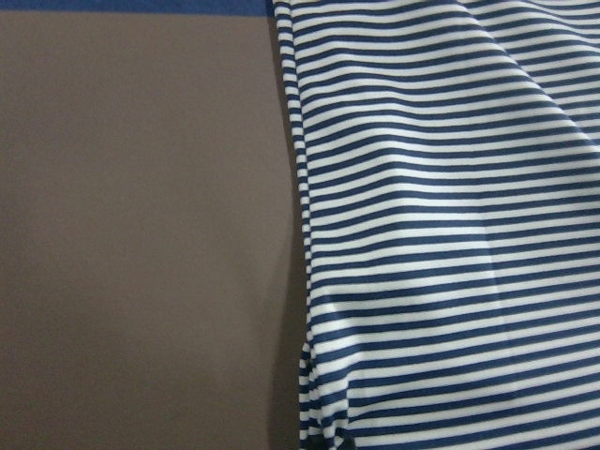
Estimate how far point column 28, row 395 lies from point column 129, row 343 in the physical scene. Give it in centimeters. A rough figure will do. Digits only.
4
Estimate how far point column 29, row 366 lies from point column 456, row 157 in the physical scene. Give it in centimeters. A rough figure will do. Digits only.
20
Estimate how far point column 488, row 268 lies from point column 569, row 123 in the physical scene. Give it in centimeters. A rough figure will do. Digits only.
8
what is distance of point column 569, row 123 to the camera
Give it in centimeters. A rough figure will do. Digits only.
20
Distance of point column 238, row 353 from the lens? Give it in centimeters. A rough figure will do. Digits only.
17
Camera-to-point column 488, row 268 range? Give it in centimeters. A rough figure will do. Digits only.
19
